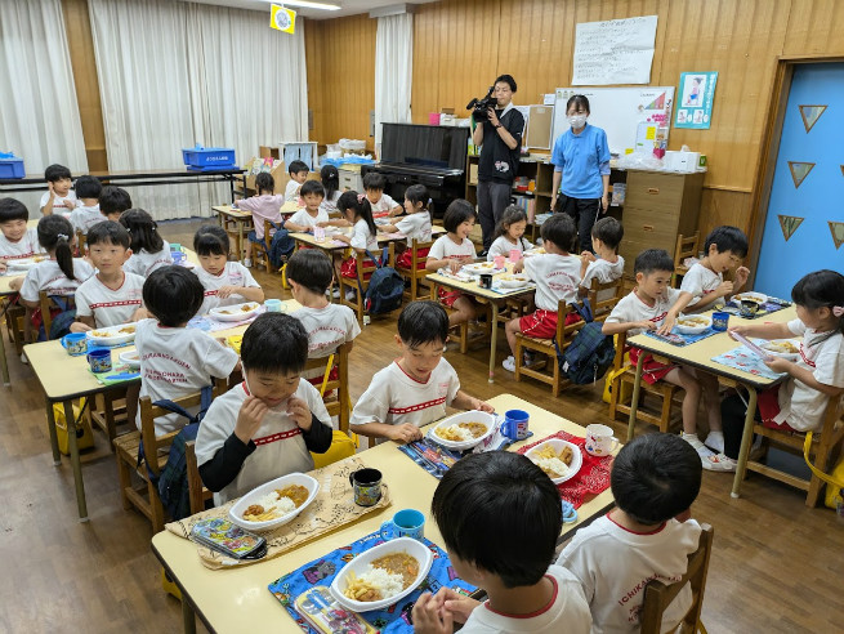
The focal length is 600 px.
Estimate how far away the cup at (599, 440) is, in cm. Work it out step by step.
Endpoints: (585, 440), (618, 440)
Physical span ≈ 10.8 cm
Apparent span = 618 - 585 = 33 px
Distance from the camera = focal length × physical span / apparent span = 600 × 10.8 / 33 = 196.4 cm
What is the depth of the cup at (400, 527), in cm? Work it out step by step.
Endpoints: (380, 528), (424, 528)
Physical span ≈ 11.4 cm
Apparent span = 424 - 380 = 44 px
Distance from the camera = focal length × physical span / apparent span = 600 × 11.4 / 44 = 155.5 cm
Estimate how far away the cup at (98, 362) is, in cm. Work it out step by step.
Endpoints: (99, 347), (99, 373)
Physical span ≈ 11.0 cm
Apparent span = 373 - 347 = 26 px
Distance from the camera = focal length × physical span / apparent span = 600 × 11.0 / 26 = 253.8 cm
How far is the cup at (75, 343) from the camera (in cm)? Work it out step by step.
Endpoints: (61, 341), (87, 341)
Physical span ≈ 12.3 cm
Apparent span = 87 - 61 = 26 px
Distance from the camera = focal length × physical span / apparent span = 600 × 12.3 / 26 = 283.8 cm
